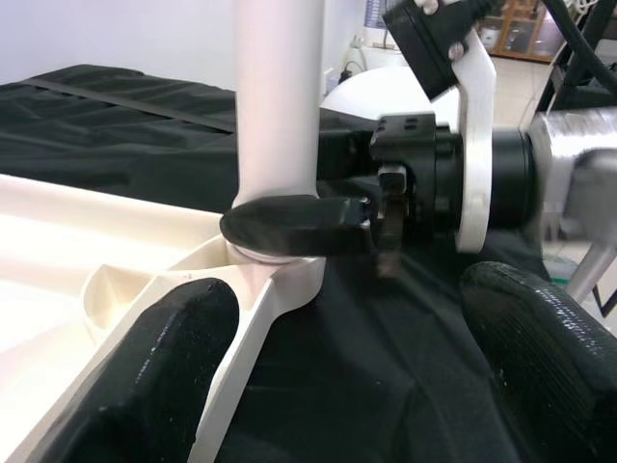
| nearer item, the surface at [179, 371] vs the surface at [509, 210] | The surface at [179, 371]. |
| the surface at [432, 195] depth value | 165 mm. |
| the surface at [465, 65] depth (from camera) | 148 mm. |
